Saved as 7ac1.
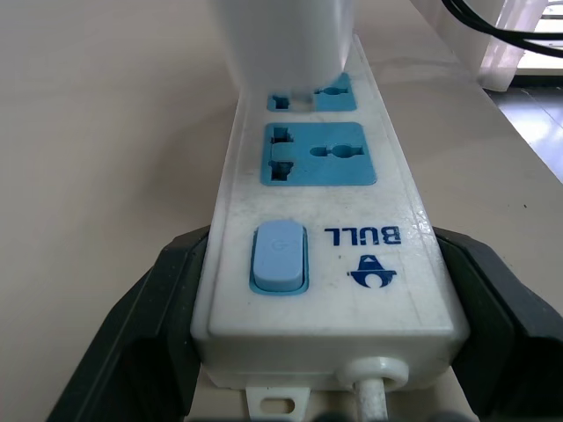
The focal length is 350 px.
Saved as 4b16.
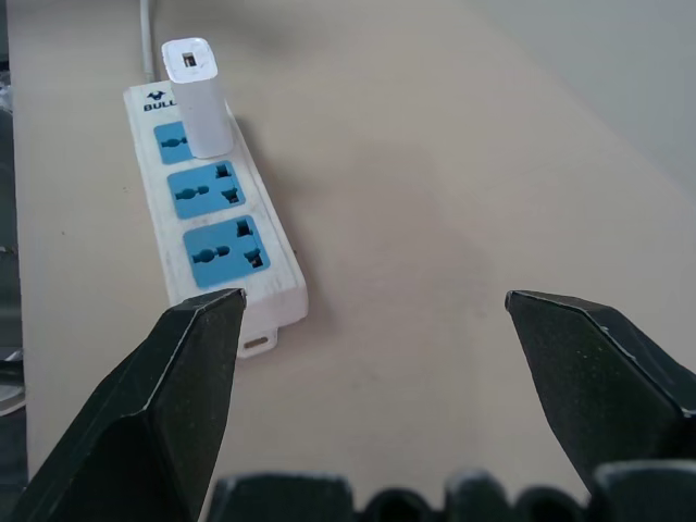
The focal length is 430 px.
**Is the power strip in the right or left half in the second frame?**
left

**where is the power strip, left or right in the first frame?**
right

